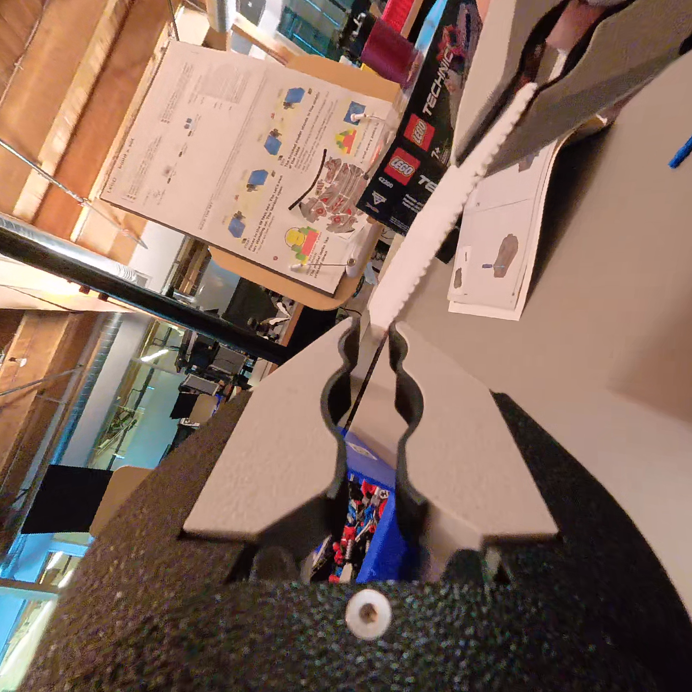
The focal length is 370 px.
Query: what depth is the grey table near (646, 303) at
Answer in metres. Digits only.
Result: 0.213
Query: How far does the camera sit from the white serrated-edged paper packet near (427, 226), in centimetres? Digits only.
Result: 13.6
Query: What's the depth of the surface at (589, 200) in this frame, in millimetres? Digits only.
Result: 292
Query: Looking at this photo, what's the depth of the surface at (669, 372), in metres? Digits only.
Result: 0.185
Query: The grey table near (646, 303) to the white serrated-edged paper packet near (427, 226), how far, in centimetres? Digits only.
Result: 17.2
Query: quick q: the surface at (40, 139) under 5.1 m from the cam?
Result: Yep.
